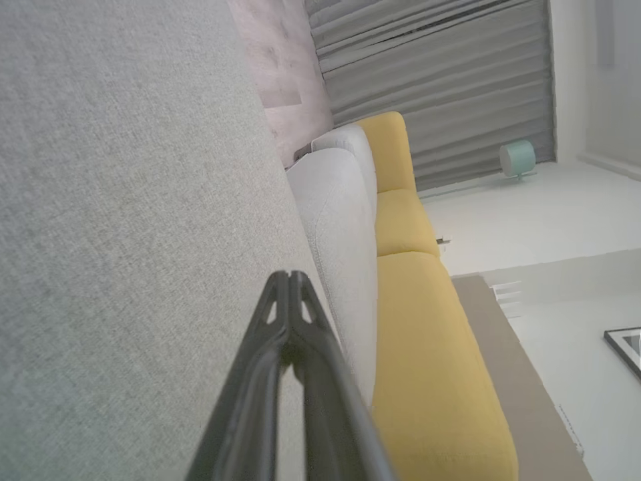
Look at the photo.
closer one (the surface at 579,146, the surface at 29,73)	The surface at 29,73.
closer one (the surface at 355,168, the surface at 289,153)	The surface at 355,168.
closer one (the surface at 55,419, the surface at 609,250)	The surface at 55,419.
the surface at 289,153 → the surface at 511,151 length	7.2 feet.
